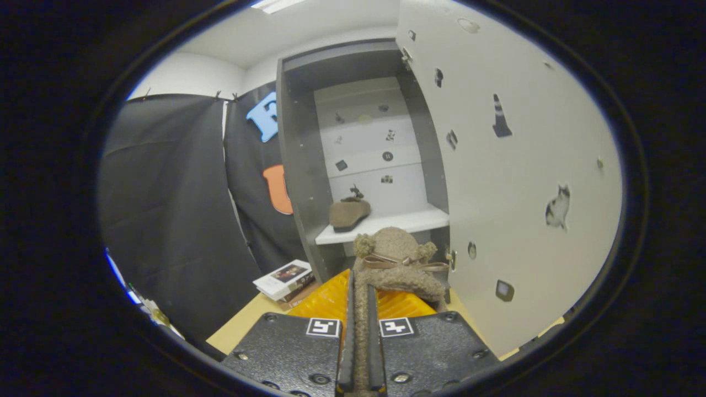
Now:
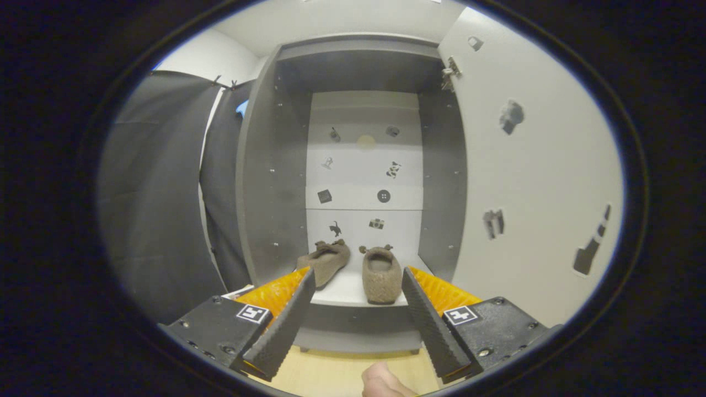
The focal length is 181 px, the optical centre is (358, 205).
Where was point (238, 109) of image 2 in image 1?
[248, 116]
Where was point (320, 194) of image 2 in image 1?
[337, 164]
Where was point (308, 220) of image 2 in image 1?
[332, 187]
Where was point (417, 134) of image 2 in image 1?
[403, 105]
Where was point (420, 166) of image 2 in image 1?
[411, 129]
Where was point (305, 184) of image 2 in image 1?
[324, 159]
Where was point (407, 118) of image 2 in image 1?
[392, 95]
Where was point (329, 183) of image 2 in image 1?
[343, 155]
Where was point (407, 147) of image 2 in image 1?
[398, 117]
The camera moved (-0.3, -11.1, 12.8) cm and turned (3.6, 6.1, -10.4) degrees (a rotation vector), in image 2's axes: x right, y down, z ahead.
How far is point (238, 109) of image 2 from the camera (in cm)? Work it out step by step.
Same point in image 1: (248, 116)
Lens distortion: too large to triangulate
Depth by eye ≈ 70.4 cm
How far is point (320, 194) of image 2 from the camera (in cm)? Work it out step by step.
Same point in image 1: (337, 164)
Lens distortion: too large to triangulate
Depth by eye ≈ 51.4 cm
